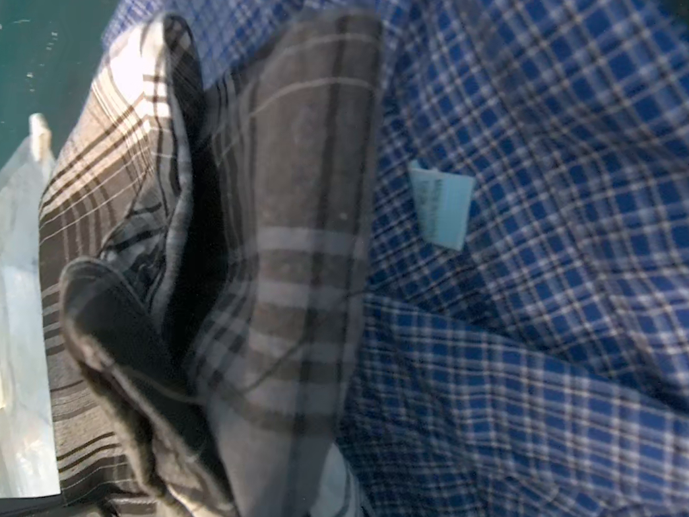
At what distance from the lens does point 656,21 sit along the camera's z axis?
0.095 m

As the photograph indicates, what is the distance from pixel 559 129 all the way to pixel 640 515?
86 mm

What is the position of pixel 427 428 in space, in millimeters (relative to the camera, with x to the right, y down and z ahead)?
(23, 48, 141)

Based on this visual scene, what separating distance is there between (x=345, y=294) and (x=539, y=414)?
7.2 centimetres

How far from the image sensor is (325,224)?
2.91 inches

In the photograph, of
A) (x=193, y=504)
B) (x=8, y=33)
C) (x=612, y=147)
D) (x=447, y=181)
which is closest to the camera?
(x=193, y=504)

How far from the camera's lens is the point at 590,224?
0.375 ft

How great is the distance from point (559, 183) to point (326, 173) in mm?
67

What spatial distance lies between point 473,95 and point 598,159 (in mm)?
30

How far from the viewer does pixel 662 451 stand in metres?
0.109

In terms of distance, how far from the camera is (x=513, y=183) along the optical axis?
122 millimetres

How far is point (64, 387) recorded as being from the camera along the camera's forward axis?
0.464 ft

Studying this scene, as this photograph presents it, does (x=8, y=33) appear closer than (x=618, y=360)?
No

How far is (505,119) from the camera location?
0.119 meters

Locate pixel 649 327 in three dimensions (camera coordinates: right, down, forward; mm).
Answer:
(63, 14, 111)

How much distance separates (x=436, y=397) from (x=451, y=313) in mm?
23

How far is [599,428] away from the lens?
0.115m

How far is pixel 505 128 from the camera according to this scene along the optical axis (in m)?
0.120

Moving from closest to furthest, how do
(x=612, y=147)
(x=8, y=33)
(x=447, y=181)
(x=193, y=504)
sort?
1. (x=193, y=504)
2. (x=612, y=147)
3. (x=447, y=181)
4. (x=8, y=33)

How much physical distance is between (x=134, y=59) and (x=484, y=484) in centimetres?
14.7

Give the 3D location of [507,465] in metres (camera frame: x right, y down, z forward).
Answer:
(0.041, 0.052, 0.129)

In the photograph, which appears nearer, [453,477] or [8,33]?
[453,477]
